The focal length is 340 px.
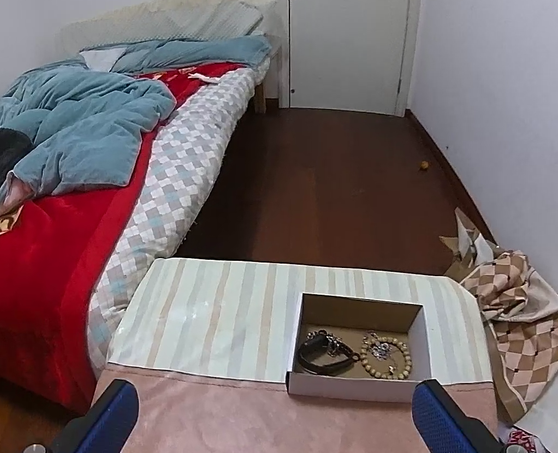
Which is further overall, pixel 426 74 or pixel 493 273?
pixel 426 74

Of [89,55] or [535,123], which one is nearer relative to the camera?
[535,123]

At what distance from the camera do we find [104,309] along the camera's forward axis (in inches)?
18.71

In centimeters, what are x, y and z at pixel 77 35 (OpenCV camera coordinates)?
(-145.3, -150.4, 186.9)

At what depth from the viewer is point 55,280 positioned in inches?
18.57

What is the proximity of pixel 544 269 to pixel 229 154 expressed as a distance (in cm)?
159.1

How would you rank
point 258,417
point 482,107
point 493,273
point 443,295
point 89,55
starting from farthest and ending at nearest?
point 89,55
point 482,107
point 493,273
point 443,295
point 258,417

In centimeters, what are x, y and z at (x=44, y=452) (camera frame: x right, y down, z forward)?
(-6.0, 5.4, 5.4)

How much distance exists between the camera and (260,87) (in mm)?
2200

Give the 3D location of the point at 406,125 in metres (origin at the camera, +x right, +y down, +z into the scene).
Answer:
(0.913, -0.763, 2.242)

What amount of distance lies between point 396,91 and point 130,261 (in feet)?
7.516

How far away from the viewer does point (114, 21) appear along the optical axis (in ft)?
6.011

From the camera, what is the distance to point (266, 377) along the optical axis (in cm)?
41.7

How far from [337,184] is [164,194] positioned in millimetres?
1043

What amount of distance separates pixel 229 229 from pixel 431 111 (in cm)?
149.7

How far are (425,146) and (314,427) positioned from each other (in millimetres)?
2018

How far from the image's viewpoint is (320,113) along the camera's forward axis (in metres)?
2.333

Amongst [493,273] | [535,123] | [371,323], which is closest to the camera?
[371,323]

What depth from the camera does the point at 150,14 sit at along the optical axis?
1824 millimetres

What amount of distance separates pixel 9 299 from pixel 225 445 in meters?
0.466

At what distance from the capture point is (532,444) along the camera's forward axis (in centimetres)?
48.7

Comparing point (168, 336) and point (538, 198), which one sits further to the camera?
point (538, 198)

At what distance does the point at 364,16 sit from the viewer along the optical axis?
1.900 m
